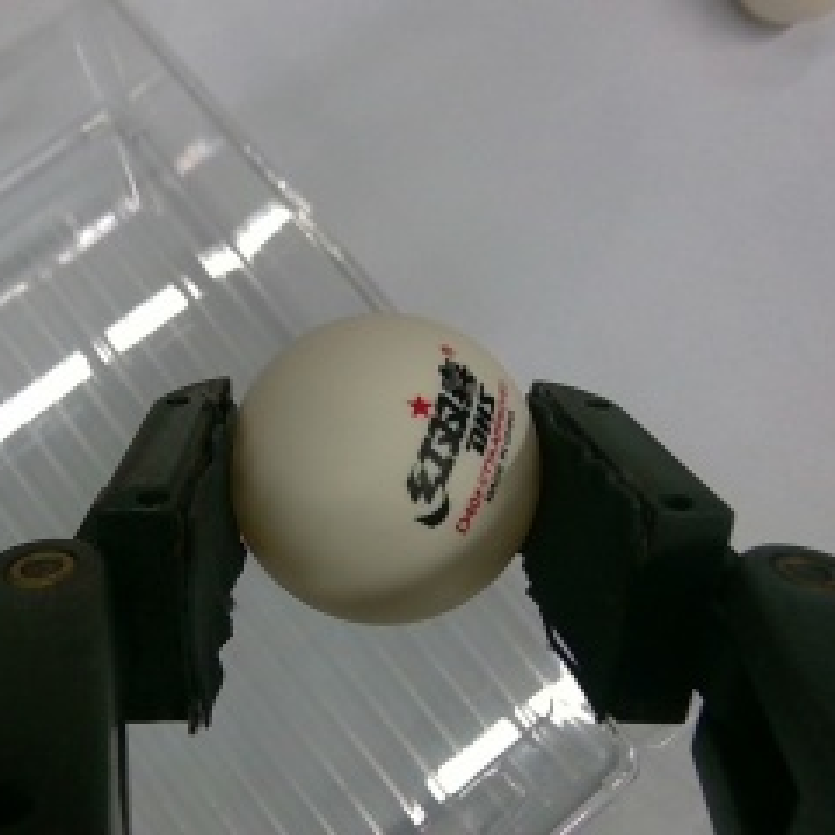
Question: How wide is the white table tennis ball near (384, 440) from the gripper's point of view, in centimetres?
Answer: 3.7 centimetres.

